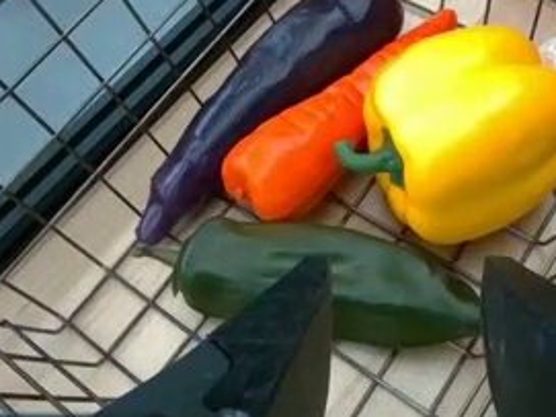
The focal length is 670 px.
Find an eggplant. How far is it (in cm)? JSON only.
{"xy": [271, 72], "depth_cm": 29.6}
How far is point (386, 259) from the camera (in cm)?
25.9
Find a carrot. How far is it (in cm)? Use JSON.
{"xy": [304, 146], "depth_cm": 27.7}
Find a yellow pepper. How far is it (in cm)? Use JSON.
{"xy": [477, 126], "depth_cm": 23.6}
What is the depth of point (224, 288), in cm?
26.0
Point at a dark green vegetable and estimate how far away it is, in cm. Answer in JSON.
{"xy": [394, 290], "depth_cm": 25.5}
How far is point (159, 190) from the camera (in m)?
0.295
